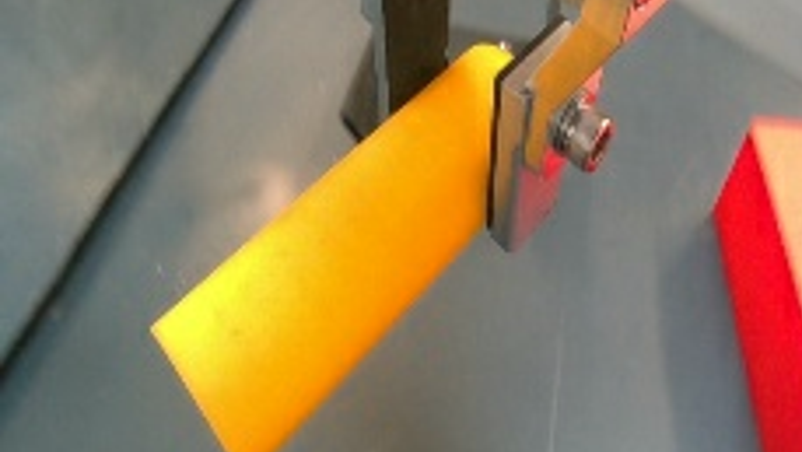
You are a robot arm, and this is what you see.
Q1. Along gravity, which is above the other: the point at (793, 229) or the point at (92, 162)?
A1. The point at (793, 229)

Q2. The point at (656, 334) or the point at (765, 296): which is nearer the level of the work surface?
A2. The point at (656, 334)

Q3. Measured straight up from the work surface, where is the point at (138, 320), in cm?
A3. Roughly 0.0 cm

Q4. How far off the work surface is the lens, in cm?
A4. Roughly 22.6 cm

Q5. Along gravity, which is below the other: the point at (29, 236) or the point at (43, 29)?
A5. The point at (29, 236)

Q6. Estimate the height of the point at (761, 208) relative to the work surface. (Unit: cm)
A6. Roughly 4.0 cm

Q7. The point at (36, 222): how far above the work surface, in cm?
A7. Roughly 2.2 cm

